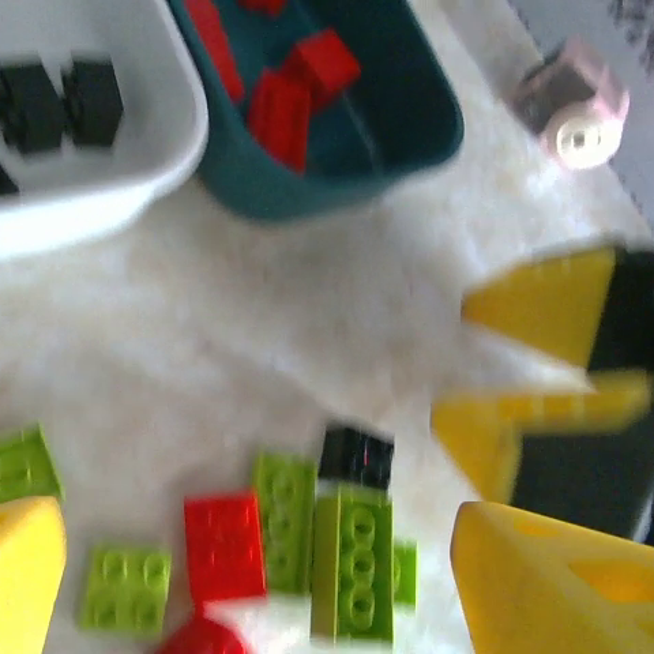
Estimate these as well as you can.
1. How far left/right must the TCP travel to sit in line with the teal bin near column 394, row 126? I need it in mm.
90 mm to the right, approximately.
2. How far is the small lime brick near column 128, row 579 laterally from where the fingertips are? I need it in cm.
I'd say 5.0 cm to the left.
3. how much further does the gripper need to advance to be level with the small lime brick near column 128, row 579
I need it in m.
Roughly 0.075 m.
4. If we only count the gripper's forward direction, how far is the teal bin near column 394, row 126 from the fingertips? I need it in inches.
Roughly 12.2 in.
